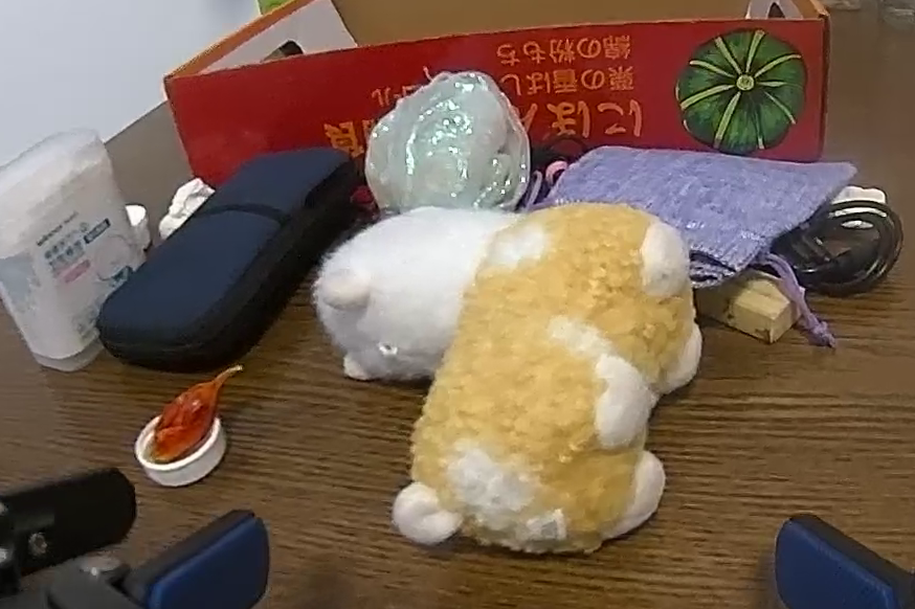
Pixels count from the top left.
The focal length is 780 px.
### What's the grasp width for the plush toy at column 578, row 328? Tell me briefly.
Around 2.0 in, I'd say.

### I'd like to know the distance between the plush toy at column 578, row 328 and the red cardboard box at column 683, row 44. Tell me briefly.
Close to 7.6 in.

